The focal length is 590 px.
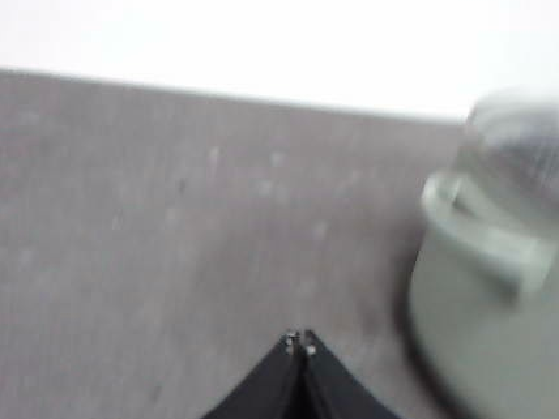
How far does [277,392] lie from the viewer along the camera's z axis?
9.9cm

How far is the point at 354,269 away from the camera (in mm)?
451

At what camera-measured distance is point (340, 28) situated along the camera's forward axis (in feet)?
2.501

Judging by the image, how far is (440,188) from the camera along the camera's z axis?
11.87 inches

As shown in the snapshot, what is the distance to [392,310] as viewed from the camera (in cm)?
40.9

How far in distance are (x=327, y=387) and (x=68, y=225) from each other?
1.260ft

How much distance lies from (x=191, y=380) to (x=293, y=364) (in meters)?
0.228

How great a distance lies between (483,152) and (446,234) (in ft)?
0.205

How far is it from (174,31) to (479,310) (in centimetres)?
58.0

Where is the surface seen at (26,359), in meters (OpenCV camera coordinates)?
(-0.134, 0.080, 0.319)

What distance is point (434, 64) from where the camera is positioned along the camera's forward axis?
797 millimetres

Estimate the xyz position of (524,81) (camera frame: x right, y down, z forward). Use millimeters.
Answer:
(340, -178, 822)

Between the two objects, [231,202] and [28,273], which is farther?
[231,202]

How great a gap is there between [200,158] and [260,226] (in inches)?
5.57

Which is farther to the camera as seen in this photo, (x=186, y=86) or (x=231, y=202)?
(x=186, y=86)

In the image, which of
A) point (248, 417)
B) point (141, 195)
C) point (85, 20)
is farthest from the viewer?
point (85, 20)

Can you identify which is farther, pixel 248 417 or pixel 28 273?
pixel 28 273

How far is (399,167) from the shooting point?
0.656 meters

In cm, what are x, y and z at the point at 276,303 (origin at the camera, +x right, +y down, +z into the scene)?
(-0.2, 6.3, 39.6)

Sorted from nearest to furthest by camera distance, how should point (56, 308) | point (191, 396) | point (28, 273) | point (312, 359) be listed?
point (312, 359)
point (191, 396)
point (56, 308)
point (28, 273)

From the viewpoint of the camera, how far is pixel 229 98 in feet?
2.589

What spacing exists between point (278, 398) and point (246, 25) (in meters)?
0.705

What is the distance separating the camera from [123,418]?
293 millimetres
